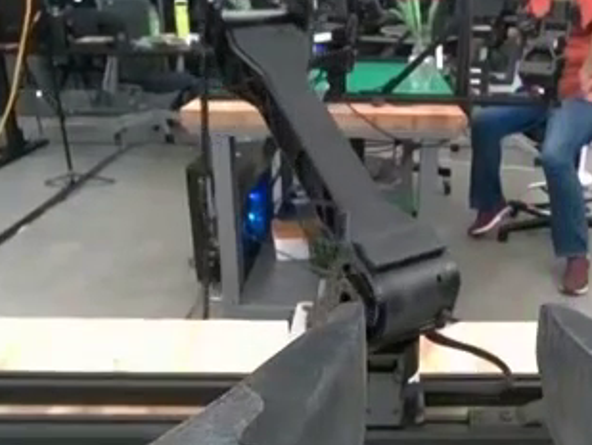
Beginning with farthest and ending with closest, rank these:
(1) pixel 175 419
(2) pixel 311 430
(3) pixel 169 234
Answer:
(3) pixel 169 234 > (1) pixel 175 419 > (2) pixel 311 430

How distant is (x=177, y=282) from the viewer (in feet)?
8.500

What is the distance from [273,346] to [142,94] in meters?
4.237

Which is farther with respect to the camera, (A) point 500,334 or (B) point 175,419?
(A) point 500,334

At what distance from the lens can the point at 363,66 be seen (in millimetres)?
2049

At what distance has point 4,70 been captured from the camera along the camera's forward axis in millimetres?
4166

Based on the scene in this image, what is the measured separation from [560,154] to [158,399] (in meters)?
2.005

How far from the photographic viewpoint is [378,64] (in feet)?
6.866

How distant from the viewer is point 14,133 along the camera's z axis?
14.373 feet

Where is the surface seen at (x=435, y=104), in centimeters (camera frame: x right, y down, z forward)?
(41.0, -34.4, 177.3)

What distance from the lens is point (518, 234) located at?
2.924m

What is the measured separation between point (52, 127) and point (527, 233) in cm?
325.1

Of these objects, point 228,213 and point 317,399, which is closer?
point 317,399

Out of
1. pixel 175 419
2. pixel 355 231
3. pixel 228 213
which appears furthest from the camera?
pixel 228 213

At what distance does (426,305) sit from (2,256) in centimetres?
286.5

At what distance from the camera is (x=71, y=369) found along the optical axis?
1.877ft

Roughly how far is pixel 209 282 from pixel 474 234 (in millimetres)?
1267

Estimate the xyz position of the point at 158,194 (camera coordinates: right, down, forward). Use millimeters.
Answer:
(-751, -155, 3636)

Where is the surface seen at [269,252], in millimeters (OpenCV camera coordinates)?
(-89, 109, 2328)

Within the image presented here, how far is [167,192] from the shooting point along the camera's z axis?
3.665m

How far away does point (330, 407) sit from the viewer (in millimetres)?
73

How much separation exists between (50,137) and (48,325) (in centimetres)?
415.8
